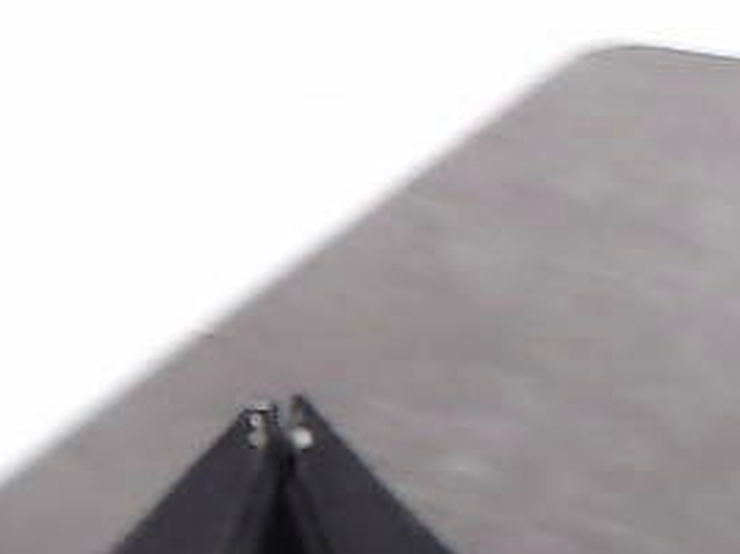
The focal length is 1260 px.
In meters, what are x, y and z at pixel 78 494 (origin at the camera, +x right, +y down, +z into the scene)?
(-0.199, 0.149, 0.863)

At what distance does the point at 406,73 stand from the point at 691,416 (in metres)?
0.432

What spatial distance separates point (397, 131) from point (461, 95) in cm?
8.4

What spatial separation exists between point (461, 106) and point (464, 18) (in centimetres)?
8.2

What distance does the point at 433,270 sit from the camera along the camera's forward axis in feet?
3.253

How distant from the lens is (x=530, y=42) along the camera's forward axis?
1.208m

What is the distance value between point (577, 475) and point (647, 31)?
2.311 ft

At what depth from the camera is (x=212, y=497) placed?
106 mm

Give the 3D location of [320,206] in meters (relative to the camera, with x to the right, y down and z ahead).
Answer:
(-0.042, -0.060, 1.064)

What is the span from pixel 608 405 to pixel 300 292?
0.952ft

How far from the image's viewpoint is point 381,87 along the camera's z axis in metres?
1.079

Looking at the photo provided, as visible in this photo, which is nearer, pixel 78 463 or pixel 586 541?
pixel 586 541

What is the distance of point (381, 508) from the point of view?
0.106 metres

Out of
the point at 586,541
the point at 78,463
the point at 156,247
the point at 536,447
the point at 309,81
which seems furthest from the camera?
the point at 309,81

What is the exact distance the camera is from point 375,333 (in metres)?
0.938

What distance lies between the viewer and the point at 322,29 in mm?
1014

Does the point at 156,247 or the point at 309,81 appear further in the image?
the point at 309,81

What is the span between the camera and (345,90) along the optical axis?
105.0cm

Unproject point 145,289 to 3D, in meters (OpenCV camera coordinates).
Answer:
(-0.172, 0.010, 0.956)

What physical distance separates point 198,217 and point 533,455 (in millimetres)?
334

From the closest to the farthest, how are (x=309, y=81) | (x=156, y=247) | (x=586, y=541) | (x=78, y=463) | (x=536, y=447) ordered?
1. (x=586, y=541)
2. (x=536, y=447)
3. (x=78, y=463)
4. (x=156, y=247)
5. (x=309, y=81)

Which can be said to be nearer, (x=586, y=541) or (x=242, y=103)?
(x=586, y=541)

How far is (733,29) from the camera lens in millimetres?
1465
